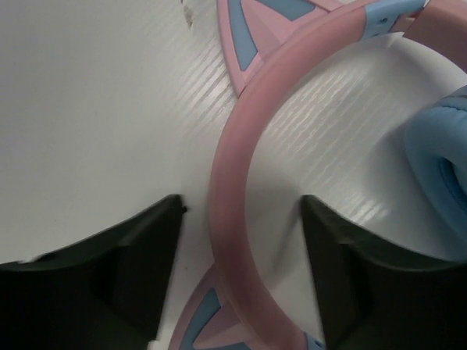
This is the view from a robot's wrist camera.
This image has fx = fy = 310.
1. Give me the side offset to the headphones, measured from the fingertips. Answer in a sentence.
It's 1.7cm to the right.
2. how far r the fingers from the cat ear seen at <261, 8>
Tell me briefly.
roughly 8.5cm
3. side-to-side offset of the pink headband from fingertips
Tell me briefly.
About 7.9cm to the right.
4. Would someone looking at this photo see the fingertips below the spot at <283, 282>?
No.
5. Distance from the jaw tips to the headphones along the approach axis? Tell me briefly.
Roughly 3.4cm ahead of the tips.
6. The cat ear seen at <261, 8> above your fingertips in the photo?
Yes.
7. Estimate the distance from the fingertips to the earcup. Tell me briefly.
My estimate: 9.1cm.
